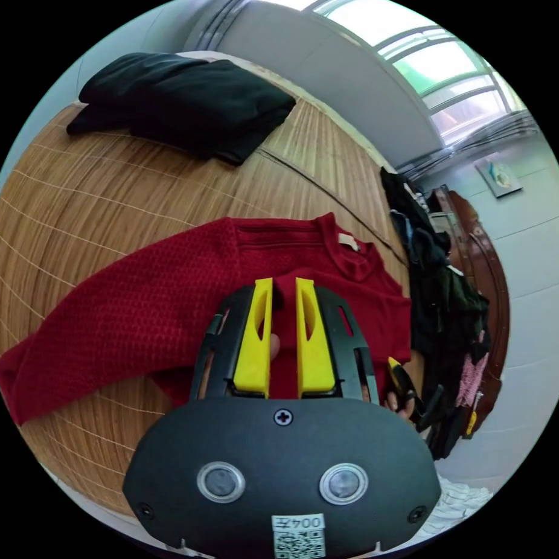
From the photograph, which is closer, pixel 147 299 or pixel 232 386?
pixel 232 386

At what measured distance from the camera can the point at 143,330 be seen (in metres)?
0.115

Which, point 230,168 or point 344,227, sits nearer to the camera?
point 230,168

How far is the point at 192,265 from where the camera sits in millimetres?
167

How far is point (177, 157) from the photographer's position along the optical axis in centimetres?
19.7

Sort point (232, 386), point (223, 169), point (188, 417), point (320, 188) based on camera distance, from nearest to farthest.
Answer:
point (188, 417) < point (232, 386) < point (223, 169) < point (320, 188)

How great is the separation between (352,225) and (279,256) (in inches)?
9.65

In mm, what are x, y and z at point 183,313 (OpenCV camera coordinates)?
(-86, 30, 137)

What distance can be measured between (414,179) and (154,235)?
7.834 ft

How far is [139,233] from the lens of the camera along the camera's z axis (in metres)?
0.159

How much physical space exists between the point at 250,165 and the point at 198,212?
5.50 inches

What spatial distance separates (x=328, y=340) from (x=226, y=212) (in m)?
0.214

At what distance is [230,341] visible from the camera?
0.252 feet

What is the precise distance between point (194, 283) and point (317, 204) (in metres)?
0.282

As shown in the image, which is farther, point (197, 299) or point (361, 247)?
point (361, 247)

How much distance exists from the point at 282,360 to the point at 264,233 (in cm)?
17.2

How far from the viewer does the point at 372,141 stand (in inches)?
47.43

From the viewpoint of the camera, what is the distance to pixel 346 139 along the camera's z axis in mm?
586

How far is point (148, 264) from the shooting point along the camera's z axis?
0.145 meters

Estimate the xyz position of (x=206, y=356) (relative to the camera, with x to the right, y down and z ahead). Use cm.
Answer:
(-3.4, 3.5, 7.0)

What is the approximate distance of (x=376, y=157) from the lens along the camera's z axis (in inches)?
30.72

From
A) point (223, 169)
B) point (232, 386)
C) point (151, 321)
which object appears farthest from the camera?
point (223, 169)

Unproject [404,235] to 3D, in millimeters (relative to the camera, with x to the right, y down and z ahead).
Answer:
(491, -180, 552)
